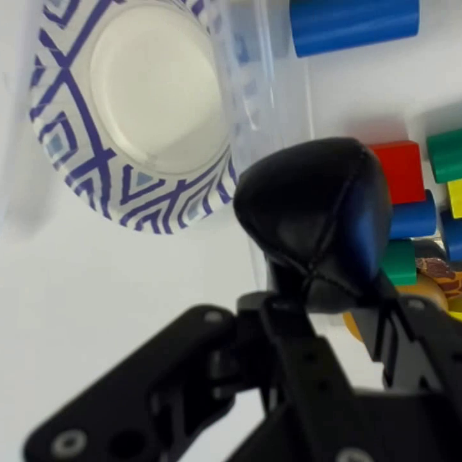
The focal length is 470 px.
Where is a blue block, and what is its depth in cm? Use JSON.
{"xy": [334, 24], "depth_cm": 22.9}
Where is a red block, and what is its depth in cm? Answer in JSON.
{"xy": [400, 156], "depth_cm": 27.1}
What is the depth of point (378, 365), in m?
0.39
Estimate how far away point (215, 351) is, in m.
0.11
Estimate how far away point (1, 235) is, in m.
0.38
